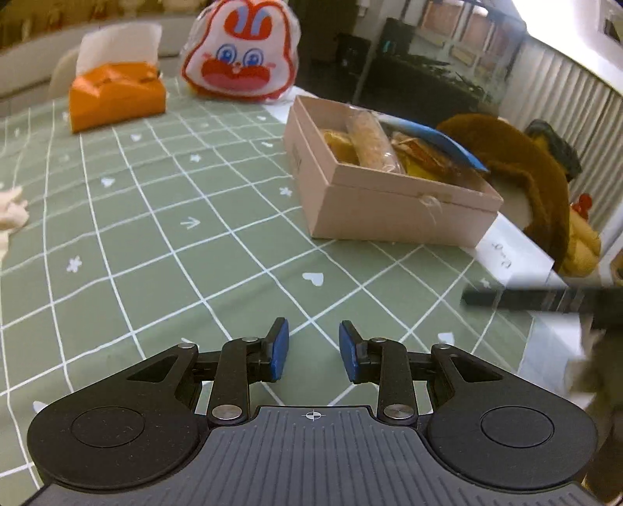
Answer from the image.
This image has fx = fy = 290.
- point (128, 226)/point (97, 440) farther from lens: point (128, 226)
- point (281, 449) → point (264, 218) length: 211 mm
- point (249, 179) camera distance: 281 mm
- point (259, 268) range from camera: 204 mm
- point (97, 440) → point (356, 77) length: 2576 mm
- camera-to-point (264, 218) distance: 244 mm
